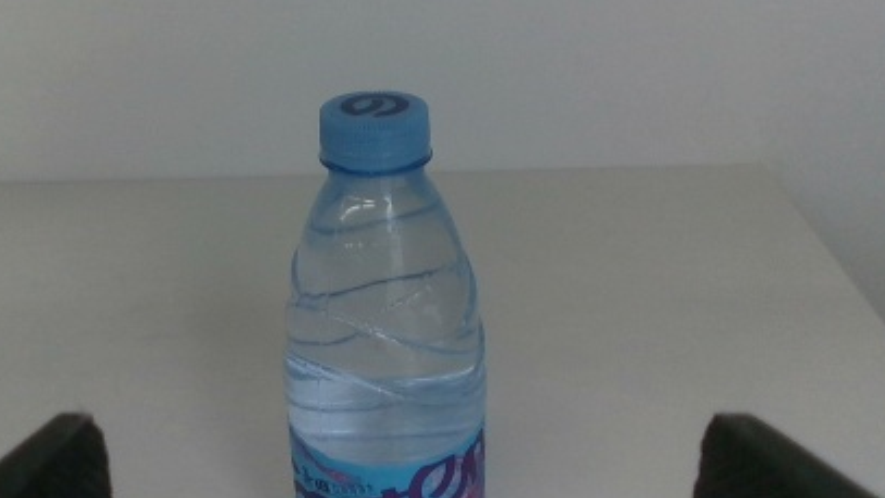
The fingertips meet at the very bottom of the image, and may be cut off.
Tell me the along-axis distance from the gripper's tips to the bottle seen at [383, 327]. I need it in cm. Still 14.5cm.
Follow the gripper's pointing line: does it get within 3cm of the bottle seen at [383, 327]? no
